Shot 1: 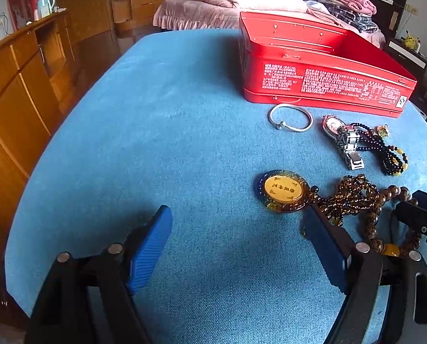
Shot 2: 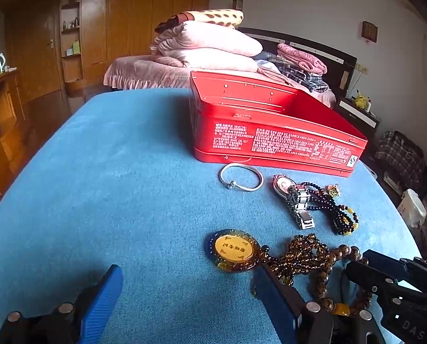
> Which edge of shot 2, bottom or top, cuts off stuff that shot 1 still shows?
bottom
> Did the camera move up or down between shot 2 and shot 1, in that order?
down
